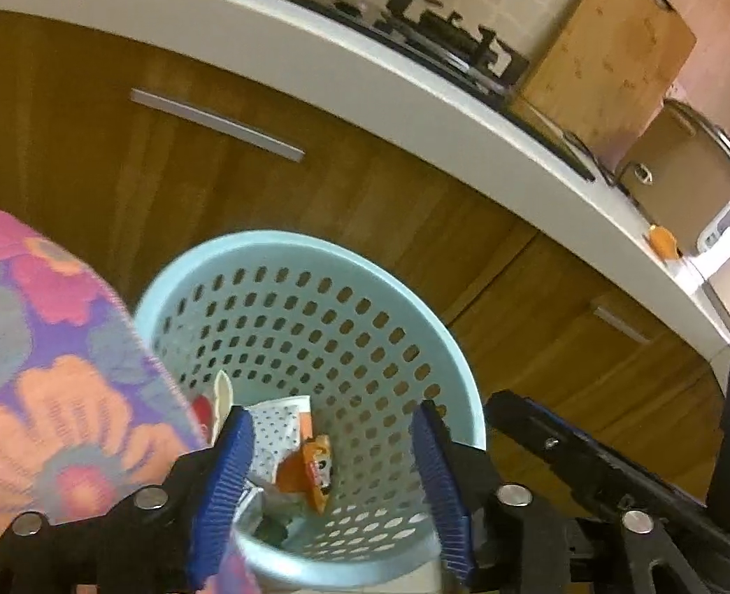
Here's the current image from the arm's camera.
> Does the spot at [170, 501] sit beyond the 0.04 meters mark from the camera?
yep
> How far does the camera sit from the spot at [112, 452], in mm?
It's 129 millimeters away.
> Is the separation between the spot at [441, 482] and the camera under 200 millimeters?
yep
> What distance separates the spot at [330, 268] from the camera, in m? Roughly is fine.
I'd estimate 0.37 meters.
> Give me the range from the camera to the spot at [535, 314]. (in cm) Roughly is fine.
46 centimeters from the camera.
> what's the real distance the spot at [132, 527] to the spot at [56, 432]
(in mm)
I'd say 90 millimeters.
